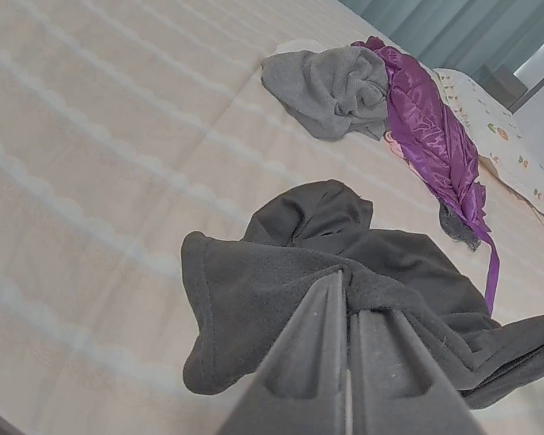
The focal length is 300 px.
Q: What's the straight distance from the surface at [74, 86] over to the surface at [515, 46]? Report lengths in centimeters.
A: 186.5 centimetres
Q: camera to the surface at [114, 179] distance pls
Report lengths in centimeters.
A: 25.2 centimetres
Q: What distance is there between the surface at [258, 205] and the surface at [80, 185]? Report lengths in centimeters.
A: 16.2 centimetres
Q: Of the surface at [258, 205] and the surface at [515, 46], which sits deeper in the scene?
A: the surface at [515, 46]
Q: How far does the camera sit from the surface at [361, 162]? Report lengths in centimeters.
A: 43.4 centimetres
